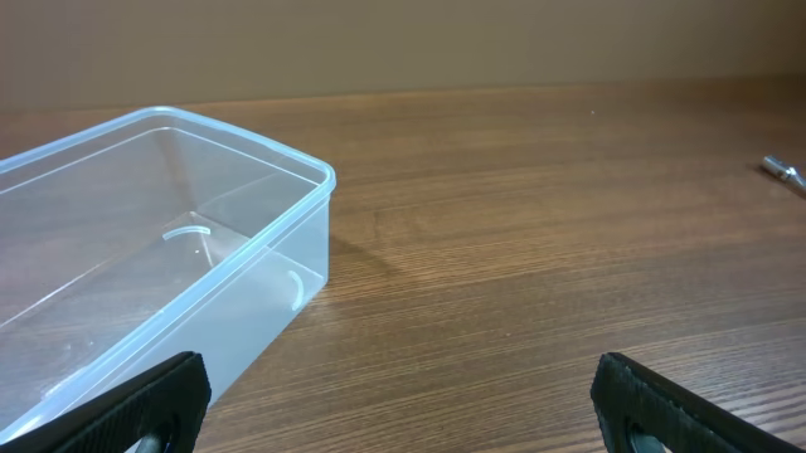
the container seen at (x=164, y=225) distance along gripper axis (cm): 25.4
the container side relative to gripper (left/right): left
